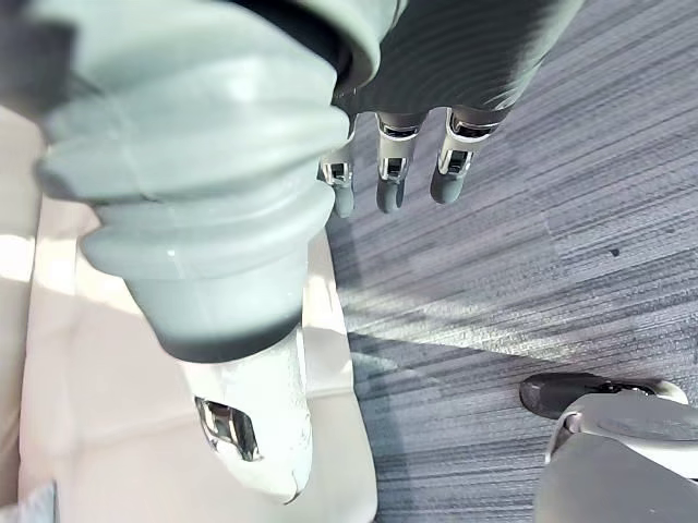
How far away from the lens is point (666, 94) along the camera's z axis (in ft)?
1.609

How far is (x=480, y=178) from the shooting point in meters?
0.621

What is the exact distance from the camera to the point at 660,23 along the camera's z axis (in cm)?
51.2

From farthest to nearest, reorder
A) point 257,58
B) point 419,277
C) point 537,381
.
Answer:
1. point 419,277
2. point 537,381
3. point 257,58

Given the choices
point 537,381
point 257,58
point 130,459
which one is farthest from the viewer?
point 537,381

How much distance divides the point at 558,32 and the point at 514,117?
0.666m

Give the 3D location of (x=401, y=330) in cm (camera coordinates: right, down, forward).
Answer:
(12.1, 11.1, 64.8)

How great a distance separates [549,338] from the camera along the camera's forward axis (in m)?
0.516

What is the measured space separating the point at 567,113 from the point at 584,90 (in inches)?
1.77

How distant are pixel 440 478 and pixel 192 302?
2.145 ft

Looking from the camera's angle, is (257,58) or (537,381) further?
(537,381)

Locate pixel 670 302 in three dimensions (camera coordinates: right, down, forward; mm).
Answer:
(454, 39, 447)

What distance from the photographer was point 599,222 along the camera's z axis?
50.6 centimetres

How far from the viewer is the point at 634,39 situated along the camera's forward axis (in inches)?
20.80

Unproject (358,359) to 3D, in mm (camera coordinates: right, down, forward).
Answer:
(37, 177, 686)

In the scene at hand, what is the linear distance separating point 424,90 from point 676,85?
0.689 metres

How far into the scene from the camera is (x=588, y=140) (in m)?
0.536

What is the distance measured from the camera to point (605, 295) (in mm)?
487

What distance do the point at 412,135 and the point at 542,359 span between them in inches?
20.05

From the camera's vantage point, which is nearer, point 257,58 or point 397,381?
point 257,58

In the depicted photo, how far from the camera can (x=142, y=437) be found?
0.391 m

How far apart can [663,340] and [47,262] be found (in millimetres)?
1012
